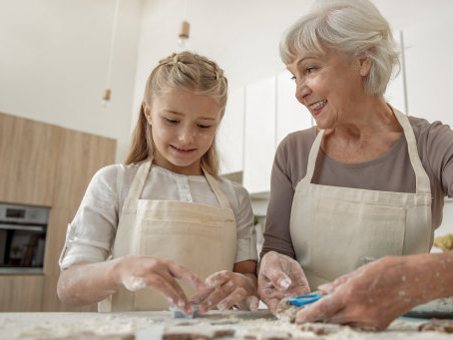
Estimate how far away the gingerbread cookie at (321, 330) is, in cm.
66.7
